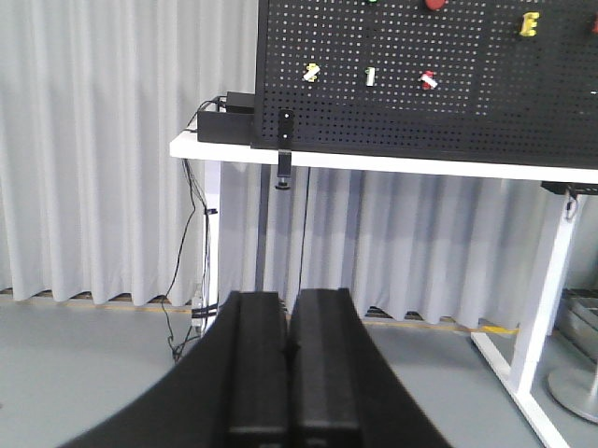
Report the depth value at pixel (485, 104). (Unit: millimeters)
It's roughly 1021 mm from the lens.

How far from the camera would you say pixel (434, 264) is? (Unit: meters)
I'd estimate 1.887 m.

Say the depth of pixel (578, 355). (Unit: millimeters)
1863 mm from the camera.

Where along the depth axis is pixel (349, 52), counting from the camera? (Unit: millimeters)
Roughly 976 mm.

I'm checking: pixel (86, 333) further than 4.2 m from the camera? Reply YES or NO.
NO

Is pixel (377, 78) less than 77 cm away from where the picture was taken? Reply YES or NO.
NO

